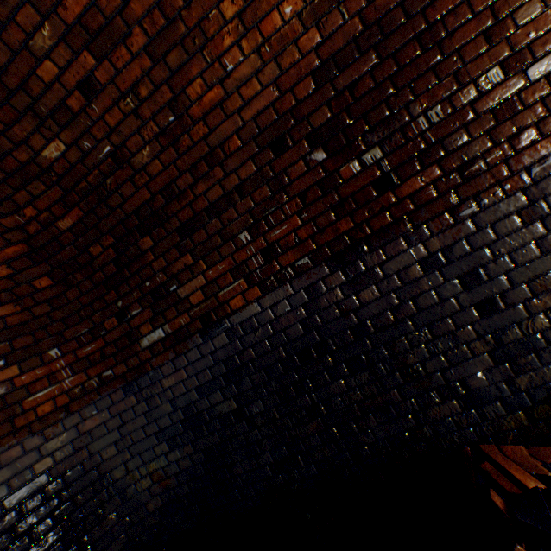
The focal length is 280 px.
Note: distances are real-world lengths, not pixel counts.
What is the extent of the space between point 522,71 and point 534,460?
2.08 metres

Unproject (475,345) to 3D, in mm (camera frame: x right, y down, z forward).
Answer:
(1179, 411, 1630)

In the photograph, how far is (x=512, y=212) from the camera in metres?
1.53

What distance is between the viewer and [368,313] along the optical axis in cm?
178

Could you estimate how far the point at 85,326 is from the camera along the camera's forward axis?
2345 millimetres

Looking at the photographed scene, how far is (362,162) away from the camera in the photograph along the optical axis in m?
1.70

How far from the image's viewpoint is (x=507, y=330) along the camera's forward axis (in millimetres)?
1581

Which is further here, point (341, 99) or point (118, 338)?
point (118, 338)

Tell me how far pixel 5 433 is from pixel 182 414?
122 centimetres

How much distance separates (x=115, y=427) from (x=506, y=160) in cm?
334

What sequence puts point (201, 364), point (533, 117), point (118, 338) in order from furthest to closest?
1. point (118, 338)
2. point (201, 364)
3. point (533, 117)

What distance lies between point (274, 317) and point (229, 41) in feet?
5.61

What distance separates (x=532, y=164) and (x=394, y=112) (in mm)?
786

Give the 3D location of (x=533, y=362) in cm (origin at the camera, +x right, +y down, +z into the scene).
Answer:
(145, 49, 156)

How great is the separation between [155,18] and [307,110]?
0.98 m

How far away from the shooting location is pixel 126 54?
1627 mm

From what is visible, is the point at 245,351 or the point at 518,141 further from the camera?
the point at 245,351

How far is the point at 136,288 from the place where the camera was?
2.22 m

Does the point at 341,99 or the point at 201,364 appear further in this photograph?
the point at 201,364

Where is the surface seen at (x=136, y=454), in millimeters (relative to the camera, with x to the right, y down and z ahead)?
(-1174, 1509, 2325)

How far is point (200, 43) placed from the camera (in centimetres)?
161

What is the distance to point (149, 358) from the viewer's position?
7.46 ft

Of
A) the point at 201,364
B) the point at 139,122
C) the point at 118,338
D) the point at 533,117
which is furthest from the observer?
the point at 118,338
